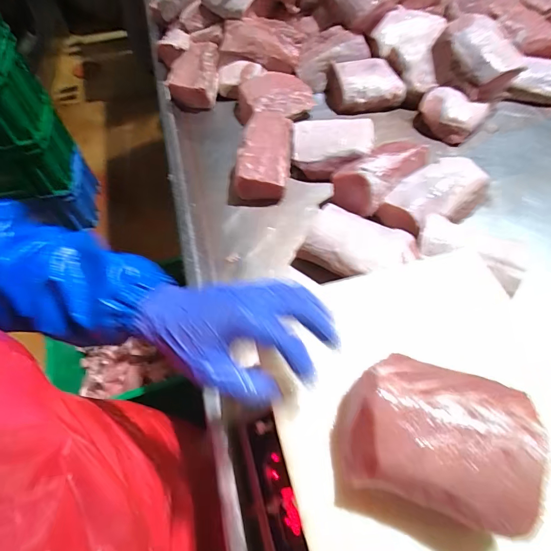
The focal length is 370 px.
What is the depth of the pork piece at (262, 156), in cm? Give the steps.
Opposite edges: (267, 111), (259, 201)
Physical span: about 18.1 cm
Apparent span = sqrt((267 - 259)^2 + (201 - 111)^2) = 90 px
Distance from the camera = focal length * physical span / apparent span = 370 * 18.1 / 90 = 74.4 cm
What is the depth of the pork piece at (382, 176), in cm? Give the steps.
Opposite edges: (340, 207), (409, 141)
Physical span: about 17.4 cm
Apparent span = sqrt((409 - 340)^2 + (207 - 141)^2) = 95 px
Distance from the camera = focal length * physical span / apparent span = 370 * 17.4 / 95 = 67.8 cm
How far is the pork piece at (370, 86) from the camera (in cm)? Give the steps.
Opposite edges: (325, 94), (405, 84)
Physical span: about 18.4 cm
Apparent span = sqrt((405 - 325)^2 + (94 - 84)^2) = 81 px
Distance from the camera = focal length * physical span / apparent span = 370 * 18.4 / 81 = 84.0 cm
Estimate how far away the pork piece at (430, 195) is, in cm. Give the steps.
Opposite edges: (384, 225), (478, 166)
Physical span: about 19.5 cm
Apparent span = sqrt((478 - 384)^2 + (225 - 166)^2) = 111 px
Distance from the camera = focal length * physical span / apparent span = 370 * 19.5 / 111 = 65.0 cm
